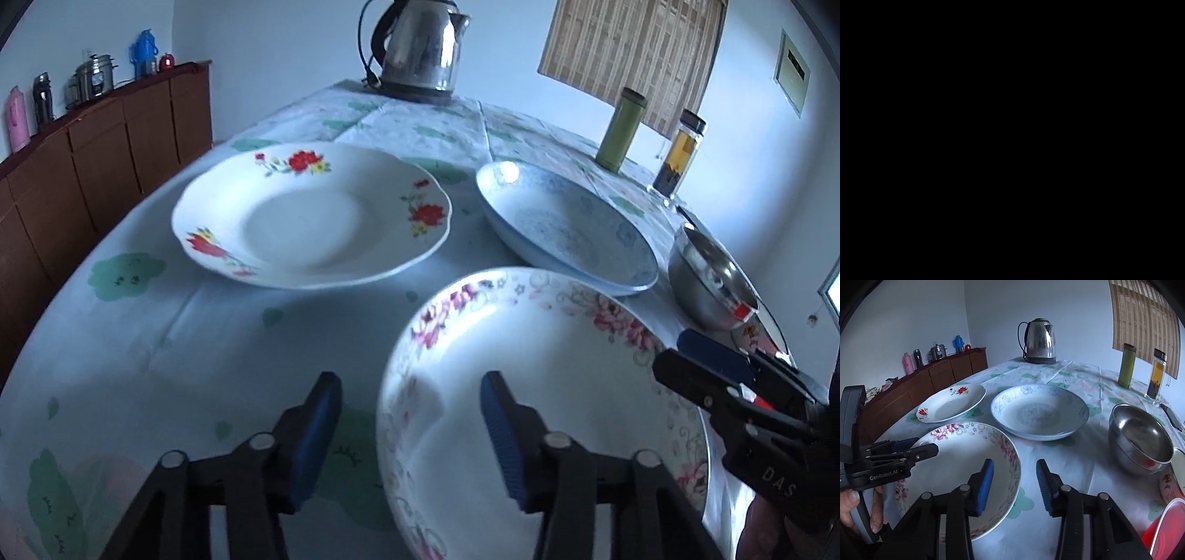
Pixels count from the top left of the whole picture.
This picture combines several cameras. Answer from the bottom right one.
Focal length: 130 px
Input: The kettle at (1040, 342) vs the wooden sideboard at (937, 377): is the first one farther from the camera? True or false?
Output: false
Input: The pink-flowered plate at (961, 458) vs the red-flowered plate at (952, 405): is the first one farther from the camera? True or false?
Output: false
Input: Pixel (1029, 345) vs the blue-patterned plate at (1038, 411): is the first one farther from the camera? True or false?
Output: true
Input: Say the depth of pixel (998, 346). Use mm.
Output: roughly 2031 millimetres
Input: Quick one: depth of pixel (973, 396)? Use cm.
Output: roughly 32.0 centimetres
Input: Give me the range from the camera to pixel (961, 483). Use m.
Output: roughly 0.147 metres
